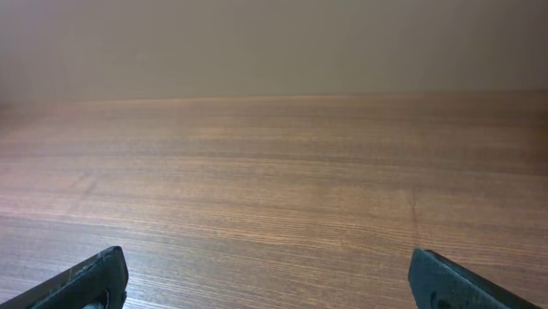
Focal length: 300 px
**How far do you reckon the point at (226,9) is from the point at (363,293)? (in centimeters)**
51.5 cm

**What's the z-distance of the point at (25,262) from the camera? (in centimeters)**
33.0 cm

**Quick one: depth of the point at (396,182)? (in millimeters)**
366 mm

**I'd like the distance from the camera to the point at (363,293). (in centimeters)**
25.7 cm

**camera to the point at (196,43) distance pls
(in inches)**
23.5 in

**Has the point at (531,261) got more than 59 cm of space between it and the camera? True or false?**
false

